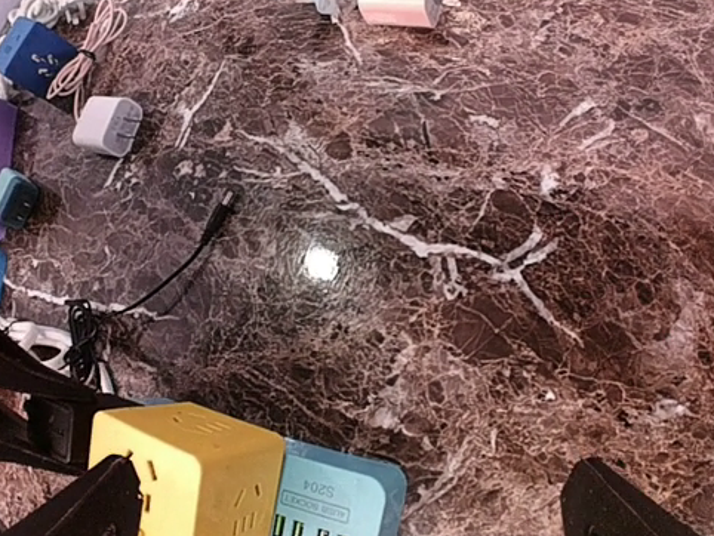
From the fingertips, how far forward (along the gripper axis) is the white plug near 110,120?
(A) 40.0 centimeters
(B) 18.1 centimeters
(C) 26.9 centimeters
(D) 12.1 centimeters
C
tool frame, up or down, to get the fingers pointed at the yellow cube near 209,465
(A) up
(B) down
B
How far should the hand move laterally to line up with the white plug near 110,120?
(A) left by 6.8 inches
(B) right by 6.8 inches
A
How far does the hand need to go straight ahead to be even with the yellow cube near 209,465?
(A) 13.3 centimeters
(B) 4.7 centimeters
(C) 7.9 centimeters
B
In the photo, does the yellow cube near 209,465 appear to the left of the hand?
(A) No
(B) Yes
B
